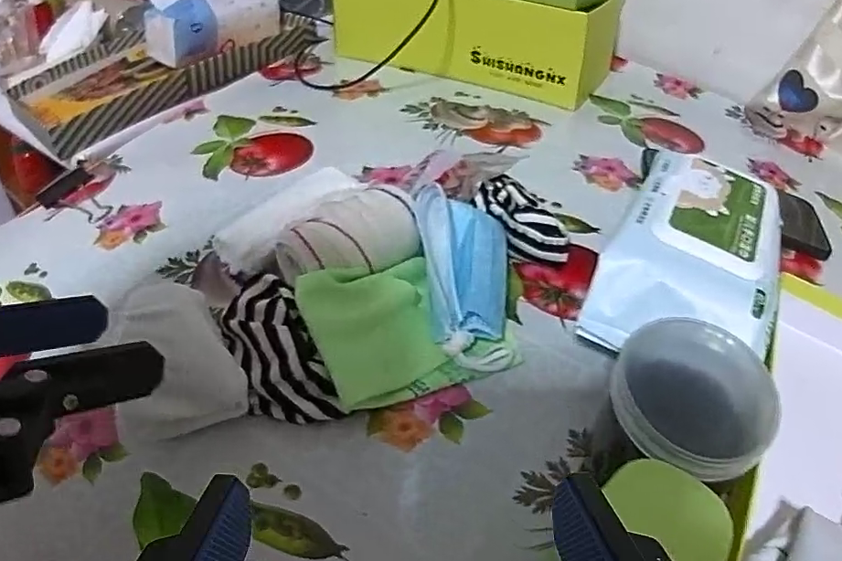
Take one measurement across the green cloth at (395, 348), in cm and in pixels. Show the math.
Real size ≈ 6.8 cm
Edges: (362, 269), (416, 397)
Size in pixels = √((416 − 362)² + (397 − 269)²) = 139 px
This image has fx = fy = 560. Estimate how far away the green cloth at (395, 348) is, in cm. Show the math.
Distance from the camera = focal length × real size ÷ size in pixels = 560 × 6.8 ÷ 139 = 27.4 cm
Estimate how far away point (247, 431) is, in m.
0.25
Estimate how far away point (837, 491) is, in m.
0.21
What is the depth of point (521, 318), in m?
0.29
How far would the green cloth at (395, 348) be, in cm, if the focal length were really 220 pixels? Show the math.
Distance from the camera = focal length × real size ÷ size in pixels = 220 × 6.8 ÷ 139 = 10.8 cm
